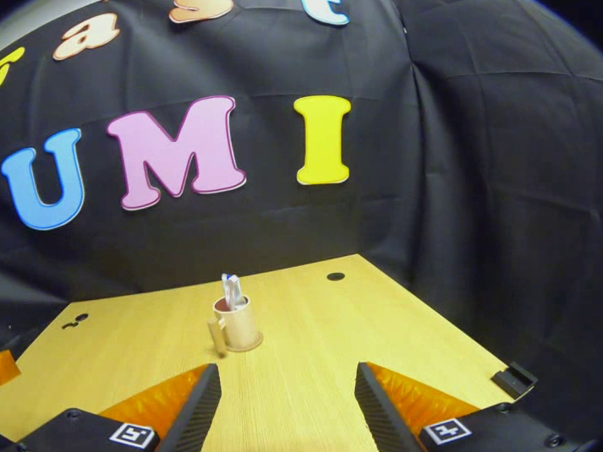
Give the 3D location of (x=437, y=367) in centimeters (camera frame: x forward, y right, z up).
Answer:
(35.8, 23.6, -26.0)

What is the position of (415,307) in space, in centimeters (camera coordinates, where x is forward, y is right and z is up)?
(54.7, 26.0, -20.2)

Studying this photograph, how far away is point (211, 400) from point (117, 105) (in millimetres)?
817

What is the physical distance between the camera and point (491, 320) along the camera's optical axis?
0.636m

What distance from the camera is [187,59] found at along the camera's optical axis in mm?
577

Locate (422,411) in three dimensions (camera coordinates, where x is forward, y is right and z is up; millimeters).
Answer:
(78, 52, -84)

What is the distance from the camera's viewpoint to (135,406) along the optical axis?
0.246 ft

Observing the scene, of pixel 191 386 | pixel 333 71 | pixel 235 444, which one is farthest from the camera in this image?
pixel 333 71

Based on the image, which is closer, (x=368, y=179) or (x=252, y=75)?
(x=252, y=75)

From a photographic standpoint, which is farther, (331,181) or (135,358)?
(331,181)

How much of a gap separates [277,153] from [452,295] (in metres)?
0.728

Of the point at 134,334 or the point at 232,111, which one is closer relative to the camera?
the point at 134,334

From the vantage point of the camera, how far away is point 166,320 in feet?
1.994

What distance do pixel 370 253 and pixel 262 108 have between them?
632mm

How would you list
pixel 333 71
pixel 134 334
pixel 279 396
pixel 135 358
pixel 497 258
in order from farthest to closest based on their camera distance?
1. pixel 333 71
2. pixel 497 258
3. pixel 134 334
4. pixel 135 358
5. pixel 279 396

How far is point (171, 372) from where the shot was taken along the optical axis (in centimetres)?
40.9

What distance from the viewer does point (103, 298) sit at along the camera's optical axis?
737 millimetres

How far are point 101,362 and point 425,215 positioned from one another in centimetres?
100.9

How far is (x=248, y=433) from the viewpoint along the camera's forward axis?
0.886ft

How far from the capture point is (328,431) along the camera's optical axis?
10.58 inches

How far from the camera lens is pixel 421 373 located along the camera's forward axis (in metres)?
0.352

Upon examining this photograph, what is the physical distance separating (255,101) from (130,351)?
31.27 inches

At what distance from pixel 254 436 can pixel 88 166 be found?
0.826m
